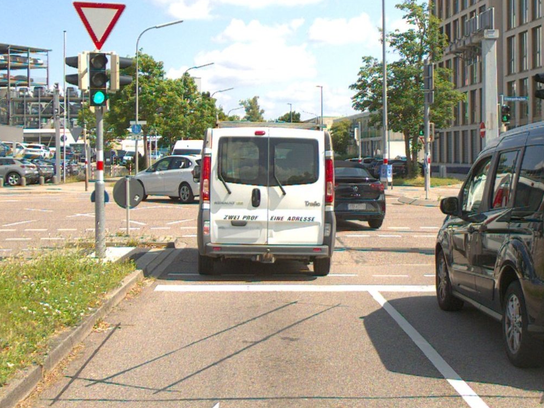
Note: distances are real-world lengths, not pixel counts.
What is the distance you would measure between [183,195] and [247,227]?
18.7 metres

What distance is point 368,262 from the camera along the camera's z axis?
13934 millimetres

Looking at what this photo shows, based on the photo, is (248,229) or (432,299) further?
(248,229)

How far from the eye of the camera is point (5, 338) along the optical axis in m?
6.80

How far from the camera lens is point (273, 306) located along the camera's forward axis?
9.35 metres

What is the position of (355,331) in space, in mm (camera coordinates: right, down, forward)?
(763, 1107, 8090)

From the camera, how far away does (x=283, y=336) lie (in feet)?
25.7

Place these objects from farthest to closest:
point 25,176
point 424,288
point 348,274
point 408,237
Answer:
point 25,176
point 408,237
point 348,274
point 424,288

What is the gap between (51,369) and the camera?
21.1ft

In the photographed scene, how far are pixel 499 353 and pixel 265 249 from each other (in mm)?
4555

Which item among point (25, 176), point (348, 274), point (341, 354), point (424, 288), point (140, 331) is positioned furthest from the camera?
point (25, 176)

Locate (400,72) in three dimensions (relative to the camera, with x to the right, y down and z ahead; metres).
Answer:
(8.25, -8.06, 56.42)

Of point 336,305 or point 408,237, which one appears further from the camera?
point 408,237

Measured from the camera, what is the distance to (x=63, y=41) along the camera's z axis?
1382cm

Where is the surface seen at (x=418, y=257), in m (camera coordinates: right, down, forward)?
(2.42, 0.84, 14.58)

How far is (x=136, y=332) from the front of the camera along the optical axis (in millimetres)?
8088

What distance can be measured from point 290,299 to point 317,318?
53.3 inches

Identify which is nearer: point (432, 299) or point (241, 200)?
point (432, 299)

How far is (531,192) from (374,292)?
4041mm

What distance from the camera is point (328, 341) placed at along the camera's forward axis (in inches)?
300

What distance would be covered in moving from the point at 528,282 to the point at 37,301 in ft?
14.9

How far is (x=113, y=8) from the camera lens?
13867 mm

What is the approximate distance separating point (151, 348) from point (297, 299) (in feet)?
9.67
